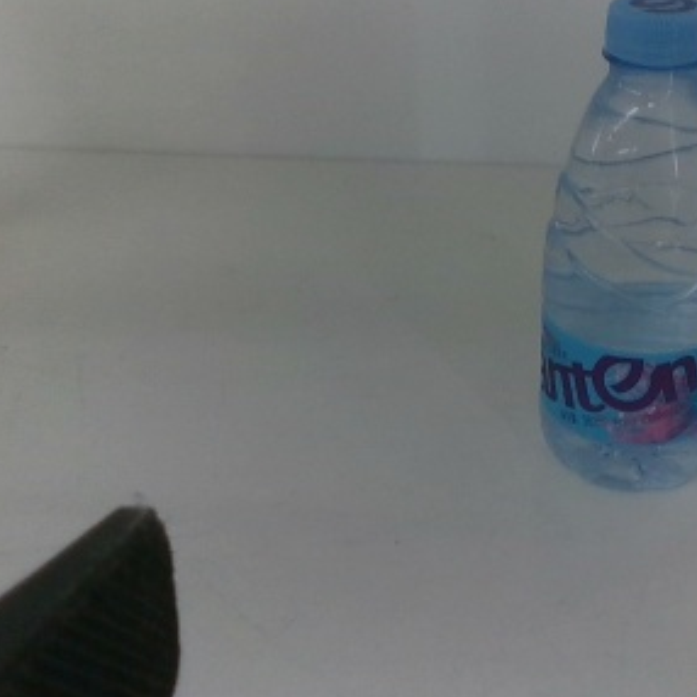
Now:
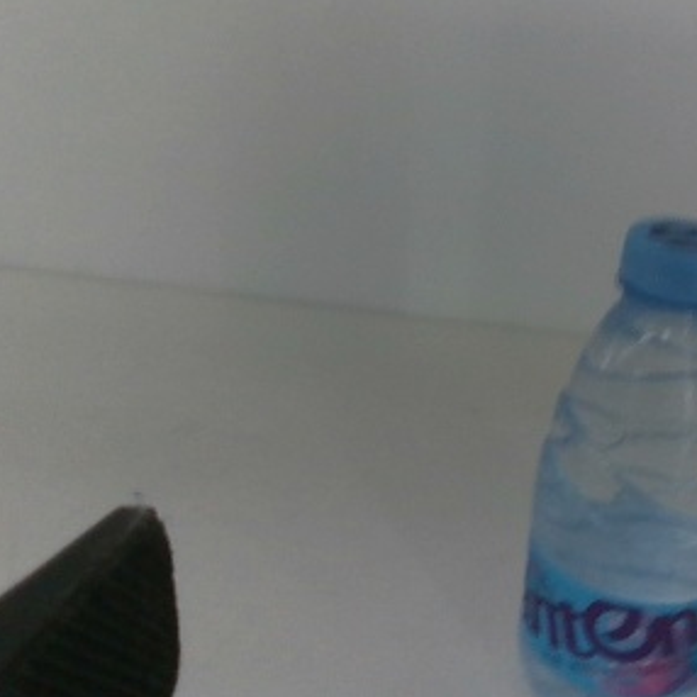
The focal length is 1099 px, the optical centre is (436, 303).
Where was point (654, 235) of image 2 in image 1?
[633, 6]
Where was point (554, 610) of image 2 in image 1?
[567, 372]
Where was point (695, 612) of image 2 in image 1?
[693, 359]
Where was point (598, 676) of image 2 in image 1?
[609, 426]
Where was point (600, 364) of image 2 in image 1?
[592, 144]
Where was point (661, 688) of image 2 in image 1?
[666, 433]
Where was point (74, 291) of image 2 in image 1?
[104, 164]
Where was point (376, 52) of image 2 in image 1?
out of view
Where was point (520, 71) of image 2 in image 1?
out of view
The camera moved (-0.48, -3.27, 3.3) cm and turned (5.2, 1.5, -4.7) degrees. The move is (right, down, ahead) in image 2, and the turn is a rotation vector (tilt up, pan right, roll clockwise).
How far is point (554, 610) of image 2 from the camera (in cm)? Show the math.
Same point in image 1: (567, 372)
Lens distortion: small
Without the rotation = (567, 372) rotated by (-5.2, -1.5, 4.7) degrees = (529, 482)
Parallax in y = 482 - 610 = -128 px
Pixels from centre = 482 - 303 = 179 px
Depth = (focal length * move down - pixels from centre * move ahead) / parallax = (1099 * (-3.27) - 179 * 3.3) / (-128) = (-3593.73 - 590.7) / (-128) = -4184.43 / (-128) = 32.7 cm
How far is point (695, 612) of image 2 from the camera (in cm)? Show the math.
Same point in image 1: (693, 359)
Lens distortion: small
Without the rotation = (693, 359) rotated by (-5.2, -1.5, 4.7) degrees = (656, 479)
Parallax in y = 479 - 612 = -133 px
Pixels from centre = 479 - 303 = 176 px
Depth = (focal length * move down - pixels from centre * move ahead) / parallax = (1099 * (-3.27) - 176 * 3.3) / (-133) = (-3593.73 - 580.8) / (-133) = -4174.53 / (-133) = 31.4 cm
